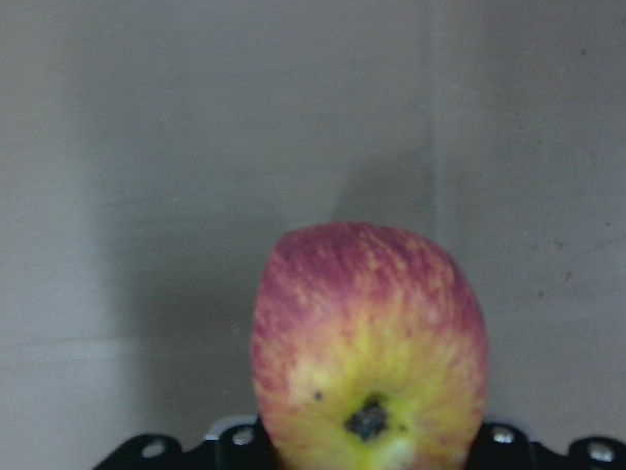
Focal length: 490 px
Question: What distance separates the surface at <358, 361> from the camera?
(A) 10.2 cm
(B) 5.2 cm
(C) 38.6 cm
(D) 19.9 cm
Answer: (A)

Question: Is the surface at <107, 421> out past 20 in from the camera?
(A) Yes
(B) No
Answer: (B)

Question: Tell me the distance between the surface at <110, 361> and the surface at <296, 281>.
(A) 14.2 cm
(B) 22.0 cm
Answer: (A)

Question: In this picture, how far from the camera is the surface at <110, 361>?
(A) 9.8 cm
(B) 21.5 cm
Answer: (B)

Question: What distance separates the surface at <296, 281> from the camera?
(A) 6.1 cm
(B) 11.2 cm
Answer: (B)

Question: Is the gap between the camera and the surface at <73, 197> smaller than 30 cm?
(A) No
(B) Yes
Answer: (B)

